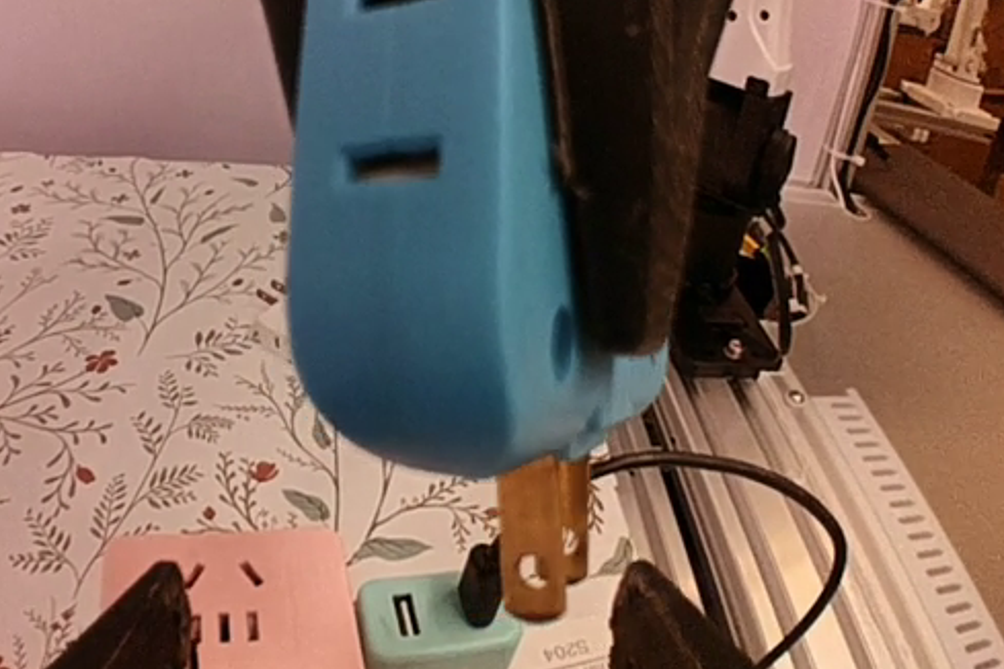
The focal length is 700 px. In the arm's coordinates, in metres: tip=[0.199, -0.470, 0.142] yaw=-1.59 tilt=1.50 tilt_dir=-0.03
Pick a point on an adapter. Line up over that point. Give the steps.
Adapter: pixel (432, 663)
Going straight down, the gripper lands at: (402, 603)
Error right in the image ~ 0.014 m
Error up in the image ~ 0.025 m (measured in the arm's xy plane; from this camera angle, the point appears below the landing spot)
Image right, in the arm's axes = (cos(yaw), sin(yaw)) = (cos(-1.59), sin(-1.59)) = (-0.019, -1.000)
Image up, in the arm's axes = (-sin(yaw), cos(yaw)) = (1.000, -0.019)
Move = error right * image right + error up * image up = 0.014 * (-0.019, -1.000) + 0.025 * (1.000, -0.019) = (0.025, -0.014) m
Goal = tip + move = (0.199, -0.470) + (0.025, -0.014) = (0.224, -0.484) m
Length of the move = sqrt(0.025**2 + (-0.014)**2) = 0.029 m
Lined up to begin with (within 0.02 m)? 0.029 >= 0.02, so no
